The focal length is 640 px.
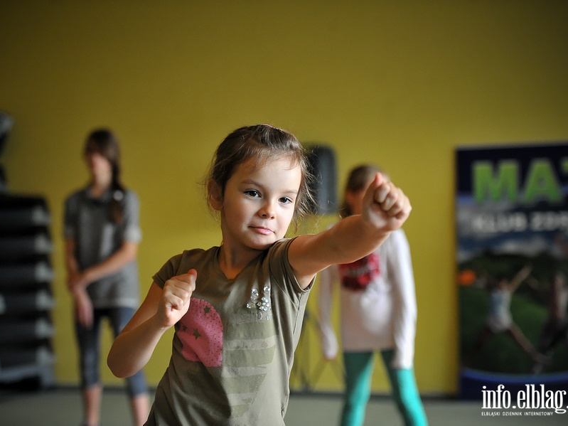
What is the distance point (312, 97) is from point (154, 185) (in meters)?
1.23

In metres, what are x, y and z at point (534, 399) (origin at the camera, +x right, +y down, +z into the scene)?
(1.49, 1.11, 3.85)

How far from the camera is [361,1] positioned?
166 inches

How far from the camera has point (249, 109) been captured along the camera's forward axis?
14.2ft

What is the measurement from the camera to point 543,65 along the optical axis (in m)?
4.01

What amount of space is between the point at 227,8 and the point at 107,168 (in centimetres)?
207

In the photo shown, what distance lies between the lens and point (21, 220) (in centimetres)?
432

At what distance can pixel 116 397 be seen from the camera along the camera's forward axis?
4.02m

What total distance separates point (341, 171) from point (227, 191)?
311 centimetres

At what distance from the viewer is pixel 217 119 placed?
4.36 metres

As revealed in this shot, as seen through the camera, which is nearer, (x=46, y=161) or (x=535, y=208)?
(x=535, y=208)

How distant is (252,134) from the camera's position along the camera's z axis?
44.0 inches

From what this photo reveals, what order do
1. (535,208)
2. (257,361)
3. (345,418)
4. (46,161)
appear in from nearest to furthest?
(257,361)
(345,418)
(535,208)
(46,161)

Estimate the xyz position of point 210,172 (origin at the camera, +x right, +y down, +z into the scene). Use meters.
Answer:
(-0.14, -0.08, 1.24)

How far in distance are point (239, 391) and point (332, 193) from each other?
3.11 meters

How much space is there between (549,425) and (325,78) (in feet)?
8.01

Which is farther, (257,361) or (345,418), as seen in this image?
(345,418)

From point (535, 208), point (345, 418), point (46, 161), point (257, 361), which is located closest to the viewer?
point (257, 361)

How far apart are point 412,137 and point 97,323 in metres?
2.33

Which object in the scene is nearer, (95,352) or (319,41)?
(95,352)

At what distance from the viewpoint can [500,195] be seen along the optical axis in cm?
398

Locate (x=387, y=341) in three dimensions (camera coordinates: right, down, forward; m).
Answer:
(0.38, 0.48, 2.40)

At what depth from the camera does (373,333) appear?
2408mm
